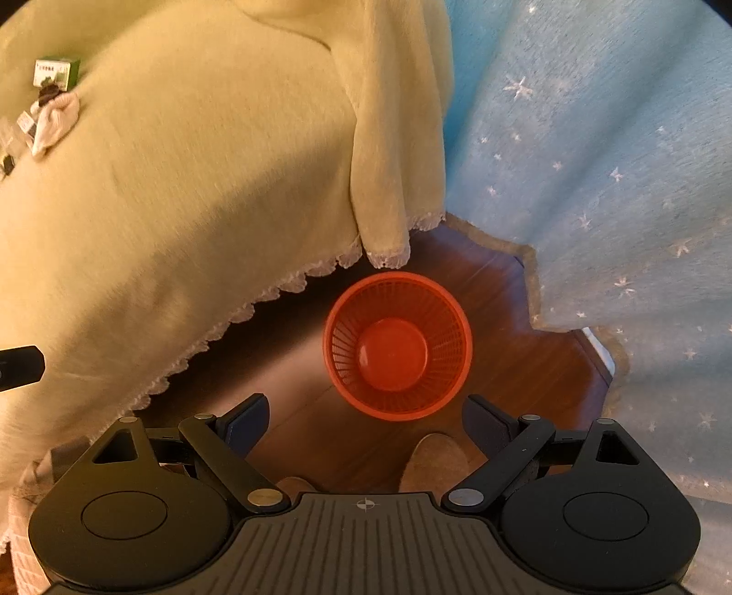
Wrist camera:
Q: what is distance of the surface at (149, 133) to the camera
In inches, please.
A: 10.6 inches
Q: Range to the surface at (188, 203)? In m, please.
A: 0.259 meters
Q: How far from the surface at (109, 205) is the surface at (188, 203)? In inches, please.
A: 4.1 inches
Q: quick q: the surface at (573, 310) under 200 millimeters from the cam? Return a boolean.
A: False
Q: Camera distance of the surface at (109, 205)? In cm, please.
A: 25.6 centimeters
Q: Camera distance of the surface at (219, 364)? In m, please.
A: 0.612 meters
